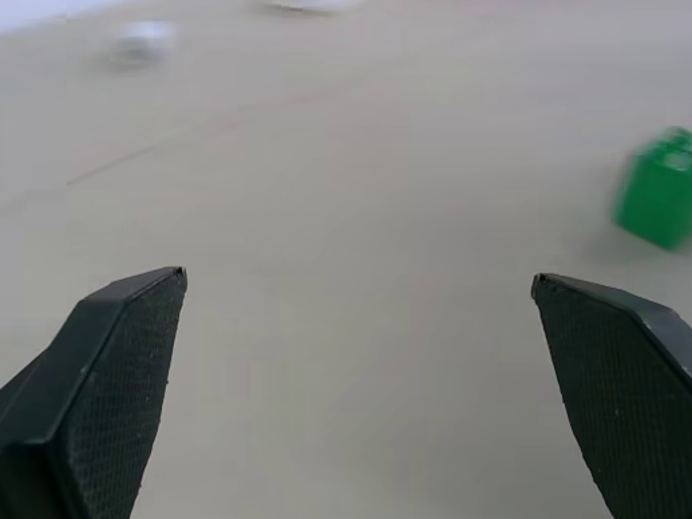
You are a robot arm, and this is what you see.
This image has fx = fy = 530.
Please report the distance between the lens and the green cube at pixel (673, 187).
Roughly 23.5cm
What depth does the camera see the point at (677, 135) at?
Roughly 24.6cm
If you measured straight from the green cube at pixel (673, 187) to the point at (659, 438) with a ruler, what would you get?
Roughly 20.4cm
